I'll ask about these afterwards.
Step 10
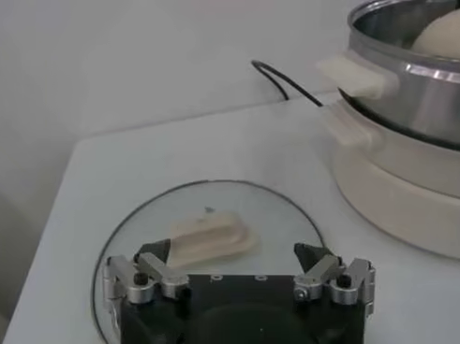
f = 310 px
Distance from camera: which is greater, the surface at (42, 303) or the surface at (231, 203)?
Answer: The surface at (231, 203).
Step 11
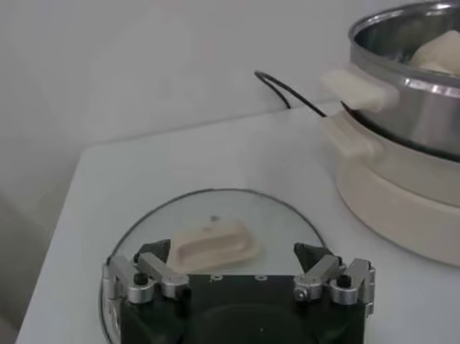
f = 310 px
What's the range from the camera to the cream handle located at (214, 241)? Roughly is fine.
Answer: 34 cm.
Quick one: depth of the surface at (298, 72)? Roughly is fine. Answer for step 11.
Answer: 65 cm.
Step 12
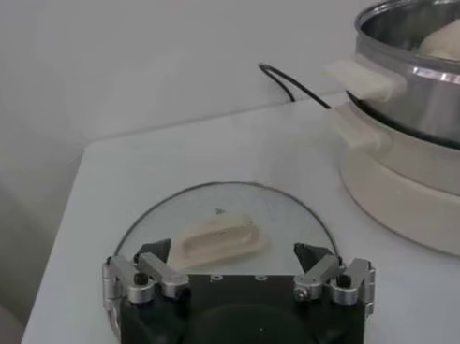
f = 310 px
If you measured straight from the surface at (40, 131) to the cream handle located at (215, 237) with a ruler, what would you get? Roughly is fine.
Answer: 47 cm.
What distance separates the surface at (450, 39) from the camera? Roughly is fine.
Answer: 38 cm.
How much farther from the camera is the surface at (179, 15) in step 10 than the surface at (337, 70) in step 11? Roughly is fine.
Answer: 18 cm.
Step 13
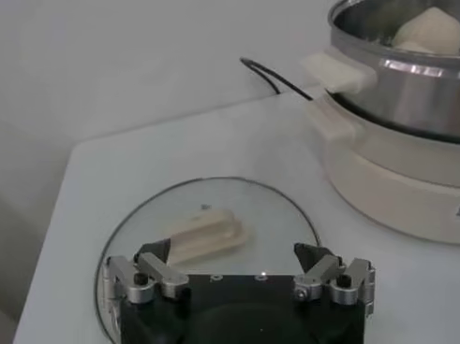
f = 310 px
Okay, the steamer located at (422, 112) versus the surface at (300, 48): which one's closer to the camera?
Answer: The steamer located at (422, 112).
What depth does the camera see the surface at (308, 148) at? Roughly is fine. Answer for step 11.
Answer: 57 cm.
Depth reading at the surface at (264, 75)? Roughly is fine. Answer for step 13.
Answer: 66 cm.
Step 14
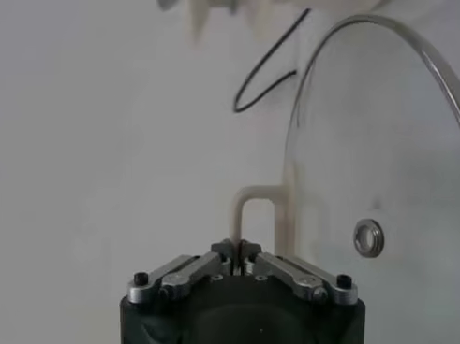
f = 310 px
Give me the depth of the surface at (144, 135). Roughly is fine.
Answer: 57 cm.
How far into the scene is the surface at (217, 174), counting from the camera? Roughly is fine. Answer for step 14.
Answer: 58 cm.
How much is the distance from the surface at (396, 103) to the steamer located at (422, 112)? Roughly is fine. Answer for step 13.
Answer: 2 cm.
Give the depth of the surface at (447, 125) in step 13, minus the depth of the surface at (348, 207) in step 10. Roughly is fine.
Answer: -15 cm.
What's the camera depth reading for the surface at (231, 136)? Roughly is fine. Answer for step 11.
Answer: 62 cm.
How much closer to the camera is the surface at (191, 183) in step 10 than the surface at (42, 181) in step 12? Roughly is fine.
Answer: 18 cm.
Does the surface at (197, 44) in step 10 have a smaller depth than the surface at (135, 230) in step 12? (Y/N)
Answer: N.
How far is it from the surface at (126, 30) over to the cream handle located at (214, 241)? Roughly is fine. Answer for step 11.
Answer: 41 cm.
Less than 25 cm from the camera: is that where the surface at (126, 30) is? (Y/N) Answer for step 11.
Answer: N.
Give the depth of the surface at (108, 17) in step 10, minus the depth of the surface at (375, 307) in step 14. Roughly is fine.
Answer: 22 cm.
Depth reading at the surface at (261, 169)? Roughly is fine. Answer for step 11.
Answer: 53 cm.
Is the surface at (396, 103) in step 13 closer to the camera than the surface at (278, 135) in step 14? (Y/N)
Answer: Y.
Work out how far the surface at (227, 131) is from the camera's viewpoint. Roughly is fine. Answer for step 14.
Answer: 58 cm.
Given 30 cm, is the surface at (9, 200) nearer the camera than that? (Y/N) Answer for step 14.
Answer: N.
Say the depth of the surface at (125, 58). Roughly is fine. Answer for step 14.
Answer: 57 cm.
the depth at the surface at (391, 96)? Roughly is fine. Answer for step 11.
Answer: 30 cm.
